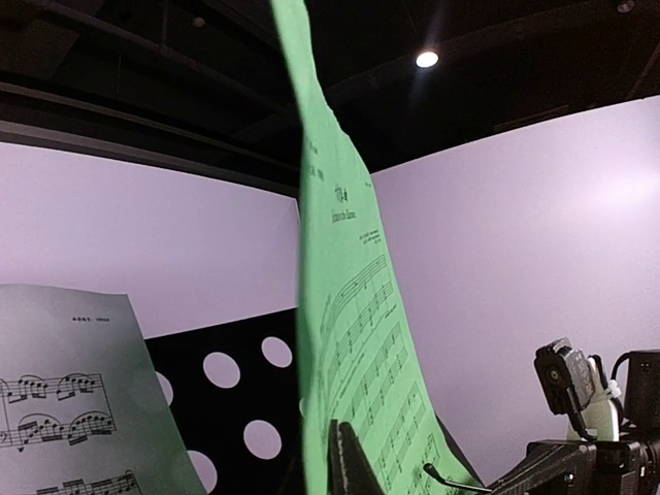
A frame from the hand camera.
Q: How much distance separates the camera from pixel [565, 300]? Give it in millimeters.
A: ~567 mm.
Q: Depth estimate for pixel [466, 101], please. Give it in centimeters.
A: ~314.8 cm.
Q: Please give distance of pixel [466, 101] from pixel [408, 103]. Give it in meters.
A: ~0.598 m.
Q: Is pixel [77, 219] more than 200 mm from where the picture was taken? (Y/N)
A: Y.
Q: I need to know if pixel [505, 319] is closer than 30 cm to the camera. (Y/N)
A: N.
